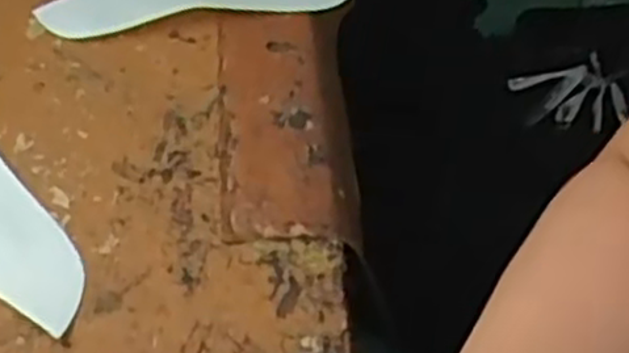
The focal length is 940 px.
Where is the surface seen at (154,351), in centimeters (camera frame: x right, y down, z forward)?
(-7.6, 8.2, 44.2)

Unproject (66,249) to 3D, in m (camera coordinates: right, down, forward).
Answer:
(-0.126, 0.038, 0.470)

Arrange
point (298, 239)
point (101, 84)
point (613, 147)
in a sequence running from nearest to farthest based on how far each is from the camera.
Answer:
1. point (613, 147)
2. point (298, 239)
3. point (101, 84)

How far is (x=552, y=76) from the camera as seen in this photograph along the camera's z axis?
1.244 metres

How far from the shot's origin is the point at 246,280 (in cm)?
46.4

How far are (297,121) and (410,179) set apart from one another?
715 mm

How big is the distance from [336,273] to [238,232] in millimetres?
53

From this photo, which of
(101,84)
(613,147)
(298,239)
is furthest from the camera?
(101,84)

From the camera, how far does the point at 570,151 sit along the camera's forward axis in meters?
1.248

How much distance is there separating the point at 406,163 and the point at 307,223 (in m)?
0.754

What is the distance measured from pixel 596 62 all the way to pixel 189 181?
2.922 feet

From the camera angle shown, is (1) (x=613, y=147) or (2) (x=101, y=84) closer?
(1) (x=613, y=147)

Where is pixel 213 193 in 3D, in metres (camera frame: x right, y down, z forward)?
(-0.053, 0.009, 0.491)

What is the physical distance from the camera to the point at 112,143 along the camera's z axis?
0.508 metres

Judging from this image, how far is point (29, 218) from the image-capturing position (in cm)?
48.2

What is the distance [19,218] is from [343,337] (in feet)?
0.587

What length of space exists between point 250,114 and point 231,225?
69 millimetres

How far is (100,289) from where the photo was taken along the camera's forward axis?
0.460m

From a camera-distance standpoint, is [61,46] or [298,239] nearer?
[298,239]

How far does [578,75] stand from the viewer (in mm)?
1250

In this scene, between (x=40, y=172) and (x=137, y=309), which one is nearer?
(x=137, y=309)

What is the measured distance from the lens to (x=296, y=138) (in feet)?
1.670

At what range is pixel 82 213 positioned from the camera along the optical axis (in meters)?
0.482
